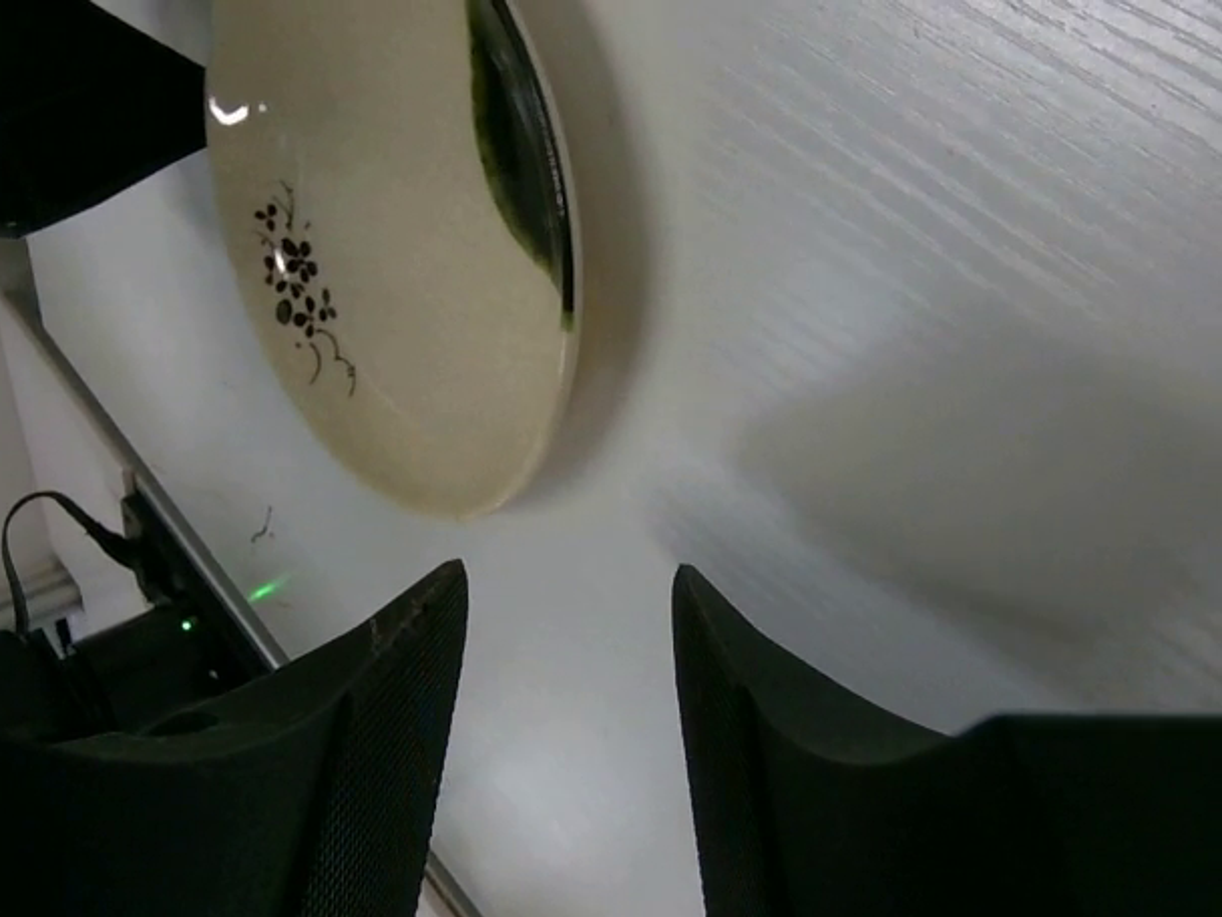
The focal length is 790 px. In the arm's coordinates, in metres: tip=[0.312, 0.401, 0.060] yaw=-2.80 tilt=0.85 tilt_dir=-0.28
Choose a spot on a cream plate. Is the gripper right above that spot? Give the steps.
Cream plate: at (394, 186)
Where the gripper would land: (684, 515)
Error right in the picture ≈ -0.089 m
Error up in the picture ≈ 0.065 m
Picture right, in the arm's axes = (cos(yaw), sin(yaw)) = (cos(-2.80), sin(-2.80)) = (-0.942, -0.335)
Picture up, in the arm's axes = (-sin(yaw), cos(yaw)) = (0.335, -0.942)
Move = error right * picture right + error up * picture up = -0.089 * (-0.942, -0.335) + 0.065 * (0.335, -0.942) = (0.106, -0.031) m
Target = tip + move = (0.312, 0.401) + (0.106, -0.031) = (0.418, 0.370) m
Distance to move = sqrt(0.106^2 + (-0.031)^2) = 0.110 m
Lined up (within 0.02 m)? 0.110 >= 0.02, so no
